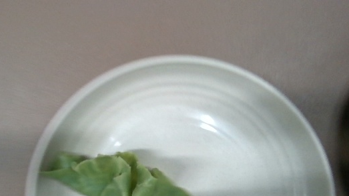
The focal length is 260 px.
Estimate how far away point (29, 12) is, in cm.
19.6
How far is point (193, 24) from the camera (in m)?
0.189
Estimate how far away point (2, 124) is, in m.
0.203
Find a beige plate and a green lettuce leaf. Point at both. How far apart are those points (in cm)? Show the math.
Beige plate: pixel (199, 67), depth ≈ 17.0 cm
Green lettuce leaf: pixel (153, 194), depth ≈ 16.5 cm
Offset across the image ≈ 8.8 cm
Depth offset = 17.0 − 16.5 = 0.5 cm
Total distance = √(offset across the image² + depth offset²) = √(8.8² + 0.5²) = 8.8 cm
